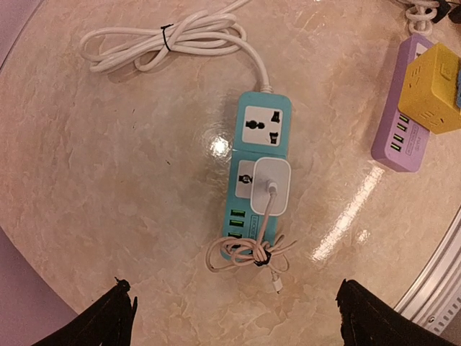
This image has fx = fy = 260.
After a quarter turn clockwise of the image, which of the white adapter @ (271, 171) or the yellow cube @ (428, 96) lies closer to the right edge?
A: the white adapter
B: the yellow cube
B: the yellow cube
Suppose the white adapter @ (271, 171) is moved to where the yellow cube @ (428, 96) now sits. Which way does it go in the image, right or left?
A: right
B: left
A: right
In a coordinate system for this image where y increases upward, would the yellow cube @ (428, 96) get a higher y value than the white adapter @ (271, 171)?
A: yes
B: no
A: yes
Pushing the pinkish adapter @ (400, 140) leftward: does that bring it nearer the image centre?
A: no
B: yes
B: yes
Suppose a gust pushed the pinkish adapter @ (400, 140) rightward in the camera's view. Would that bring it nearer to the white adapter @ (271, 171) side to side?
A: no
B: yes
A: no
